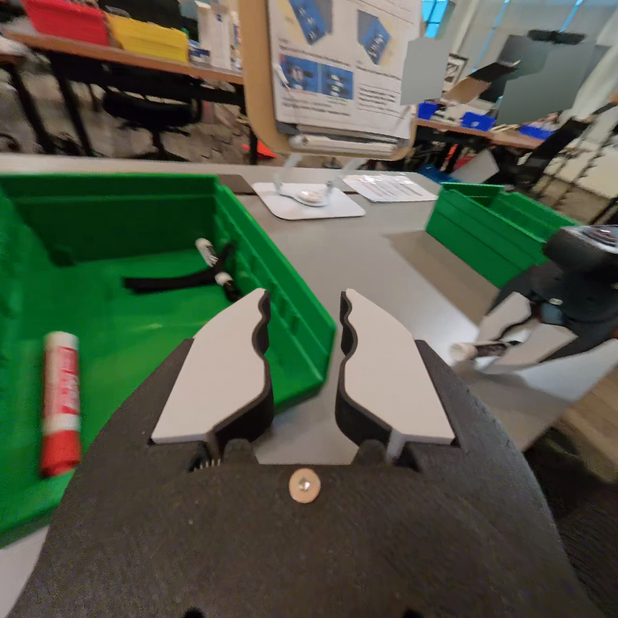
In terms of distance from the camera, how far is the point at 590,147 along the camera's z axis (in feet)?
12.679

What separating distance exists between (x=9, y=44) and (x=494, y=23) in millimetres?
7556

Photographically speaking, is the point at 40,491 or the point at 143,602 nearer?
the point at 143,602

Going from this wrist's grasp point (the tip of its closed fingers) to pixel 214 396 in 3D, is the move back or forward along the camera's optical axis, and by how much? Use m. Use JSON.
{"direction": "back", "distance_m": 0.073}

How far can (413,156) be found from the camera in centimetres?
295.5

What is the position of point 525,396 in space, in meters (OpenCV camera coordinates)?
(0.257, 0.104, 0.308)

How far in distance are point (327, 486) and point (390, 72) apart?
1.969 ft

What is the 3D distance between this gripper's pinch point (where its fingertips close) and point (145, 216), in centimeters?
28.8

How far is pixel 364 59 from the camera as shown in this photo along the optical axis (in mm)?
412

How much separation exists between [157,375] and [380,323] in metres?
0.078

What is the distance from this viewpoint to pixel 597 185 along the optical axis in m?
4.171

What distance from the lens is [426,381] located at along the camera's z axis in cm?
7.6

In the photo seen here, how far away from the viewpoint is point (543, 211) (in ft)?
1.810

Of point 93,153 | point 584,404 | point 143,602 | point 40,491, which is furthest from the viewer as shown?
point 93,153

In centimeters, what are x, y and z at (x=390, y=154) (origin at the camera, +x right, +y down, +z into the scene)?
(15.3, -29.2, 48.9)

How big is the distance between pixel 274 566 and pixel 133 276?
357mm

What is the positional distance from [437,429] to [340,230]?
1.626 ft

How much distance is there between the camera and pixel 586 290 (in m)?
0.241

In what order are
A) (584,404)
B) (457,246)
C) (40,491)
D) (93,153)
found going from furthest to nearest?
1. (93,153)
2. (584,404)
3. (457,246)
4. (40,491)

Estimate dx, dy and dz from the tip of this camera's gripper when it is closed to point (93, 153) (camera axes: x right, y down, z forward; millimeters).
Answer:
(-1313, -939, 1437)

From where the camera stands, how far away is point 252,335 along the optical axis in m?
0.094

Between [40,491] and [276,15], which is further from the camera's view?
[276,15]

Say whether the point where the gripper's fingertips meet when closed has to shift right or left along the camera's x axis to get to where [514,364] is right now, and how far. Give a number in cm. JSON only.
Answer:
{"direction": "right", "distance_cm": 22.1}

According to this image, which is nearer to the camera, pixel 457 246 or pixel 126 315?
pixel 126 315

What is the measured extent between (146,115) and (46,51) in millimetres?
525

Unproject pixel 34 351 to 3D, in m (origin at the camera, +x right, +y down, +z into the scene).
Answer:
(-0.223, 0.034, 0.211)

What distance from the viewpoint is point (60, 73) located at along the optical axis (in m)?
1.178
